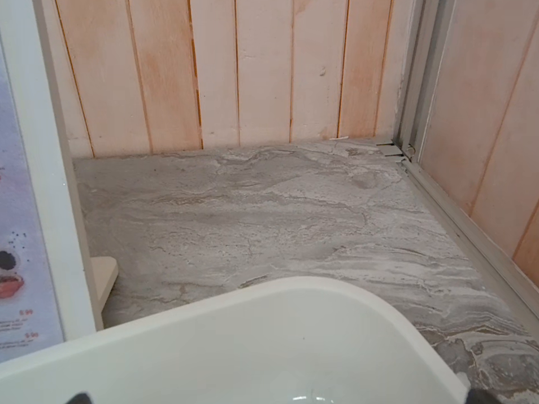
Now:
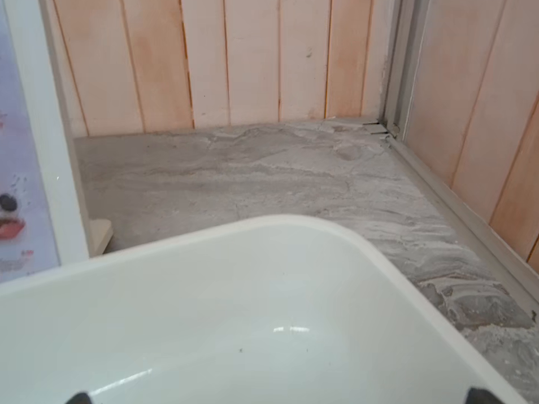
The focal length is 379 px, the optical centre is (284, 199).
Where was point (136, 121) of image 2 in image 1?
[143, 140]
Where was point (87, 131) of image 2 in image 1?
[92, 151]
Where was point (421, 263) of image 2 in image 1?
[447, 313]
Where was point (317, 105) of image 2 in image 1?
[330, 124]
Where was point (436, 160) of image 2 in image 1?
[454, 186]
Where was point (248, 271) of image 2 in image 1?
[266, 336]
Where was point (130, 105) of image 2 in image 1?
[137, 123]
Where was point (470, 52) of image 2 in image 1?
[494, 77]
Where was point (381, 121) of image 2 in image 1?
[395, 142]
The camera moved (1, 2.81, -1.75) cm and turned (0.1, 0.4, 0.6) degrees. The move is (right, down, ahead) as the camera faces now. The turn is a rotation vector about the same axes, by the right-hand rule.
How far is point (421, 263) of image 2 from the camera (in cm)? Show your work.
Same point in image 1: (447, 313)
Lens distortion: small, but non-square pixels can throw off triangulation
Depth by eye: about 28.5 cm
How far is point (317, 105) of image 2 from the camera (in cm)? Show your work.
Same point in image 1: (330, 124)
Lens distortion: small, but non-square pixels can throw off triangulation
Depth by eye: about 52.0 cm
